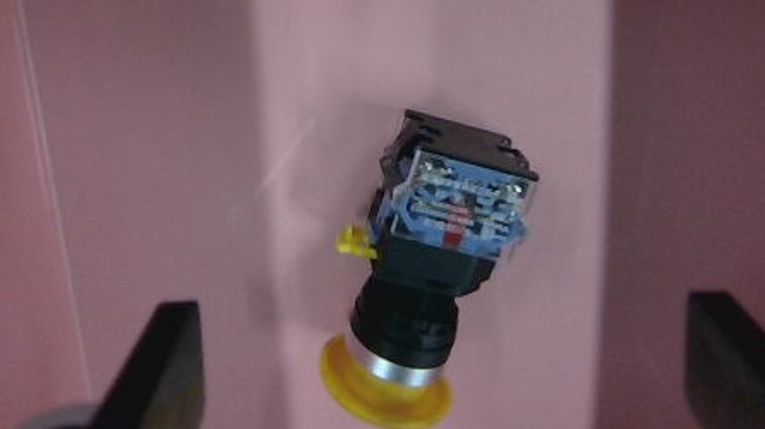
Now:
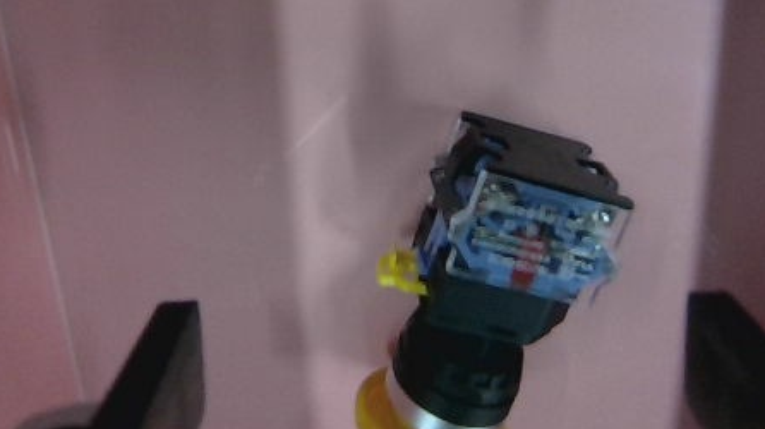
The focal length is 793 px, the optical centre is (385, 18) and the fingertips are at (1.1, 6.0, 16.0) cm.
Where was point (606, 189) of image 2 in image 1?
[518, 166]
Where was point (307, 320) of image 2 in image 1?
[279, 291]
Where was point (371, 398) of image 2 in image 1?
[333, 353]
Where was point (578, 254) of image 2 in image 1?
[497, 219]
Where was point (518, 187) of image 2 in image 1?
[447, 163]
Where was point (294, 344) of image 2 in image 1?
[267, 312]
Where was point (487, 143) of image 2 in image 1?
[424, 132]
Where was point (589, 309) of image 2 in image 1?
[508, 267]
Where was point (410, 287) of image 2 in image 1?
[363, 252]
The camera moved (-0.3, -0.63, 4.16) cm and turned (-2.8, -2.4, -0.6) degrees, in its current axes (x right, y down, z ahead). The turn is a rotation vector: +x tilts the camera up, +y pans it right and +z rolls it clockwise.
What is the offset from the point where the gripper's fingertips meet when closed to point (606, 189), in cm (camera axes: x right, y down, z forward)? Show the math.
Same point in image 1: (518, 166)
Lens distortion: small
Without the rotation = (518, 166) rotated by (2.8, 2.4, 0.6) degrees = (550, 129)
Parallax in y = 129 - 189 = -60 px
Pixels from centre = 129 - 18 = 111 px
Depth = (focal length * move down - pixels from centre * move ahead) / parallax = (793 * (-0.63) - 111 * 4.16) / (-60) = (-499.59 - 461.76) / (-60) = -961.35 / (-60) = 16.0 cm
Right of the camera = (x - centre x) * depth / focal length = (606 - 385) * 16.0 / 793 = 4.5 cm
Down from the camera = (y - centre y) * depth / focal length = (189 - 18) * 16.0 / 793 = 3.5 cm
From the fingertips = (right, down, depth) - fingertips = (4.5, 3.5, 16.0) - (1.1, 6.0, 16.0) = (3.4, -2.5, 0.0) cm
Between the fingers? no
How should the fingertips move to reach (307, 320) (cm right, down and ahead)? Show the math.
Same point in image 1: (279, 291)
Lens distortion: small
Without the rotation = (279, 291) rotated by (2.8, 2.4, 0.6) degrees = (311, 246)
Parallax in y = 246 - 320 = -74 px
Pixels from centre = 246 - 18 = 228 px
Depth = (focal length * move down - pixels from centre * move ahead) / parallax = (793 * (-0.63) - 228 * 4.16) / (-74) = (-499.59 - 948.48) / (-74) = -1448.07 / (-74) = 19.6 cm
Right of the camera = (x - centre x) * depth / focal length = (307 - 385) * 19.6 / 793 = -1.9 cm
Down from the camera = (y - centre y) * depth / focal length = (320 - 18) * 19.6 / 793 = 7.5 cm
From the fingertips = (right, down, depth) - fingertips = (-1.9, 7.5, 19.6) - (1.1, 6.0, 16.0) = (-3.0, 1.5, 3.6) cm
Between the fingers? no
